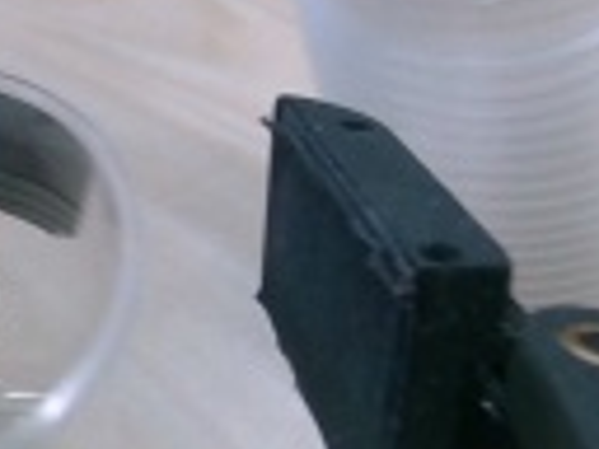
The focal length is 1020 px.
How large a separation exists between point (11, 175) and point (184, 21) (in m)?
0.176

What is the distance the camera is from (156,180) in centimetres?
29.0

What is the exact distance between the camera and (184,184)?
0.287m

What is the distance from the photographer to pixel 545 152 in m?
0.186

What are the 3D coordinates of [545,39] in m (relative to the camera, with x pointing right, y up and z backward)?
(0.036, 0.029, -0.168)

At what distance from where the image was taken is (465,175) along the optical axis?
19.2 cm

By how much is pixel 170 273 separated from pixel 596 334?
203mm

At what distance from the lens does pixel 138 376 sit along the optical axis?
0.825 feet

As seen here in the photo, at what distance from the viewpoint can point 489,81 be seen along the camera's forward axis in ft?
0.569

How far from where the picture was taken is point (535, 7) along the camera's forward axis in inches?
6.42

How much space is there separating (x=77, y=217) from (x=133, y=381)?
9.3 centimetres

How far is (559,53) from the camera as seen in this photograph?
17.0 centimetres

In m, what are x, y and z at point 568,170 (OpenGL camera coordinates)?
(0.044, 0.010, -0.191)

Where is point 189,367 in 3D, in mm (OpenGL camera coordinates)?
(-27, -34, -251)

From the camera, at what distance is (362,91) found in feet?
0.618
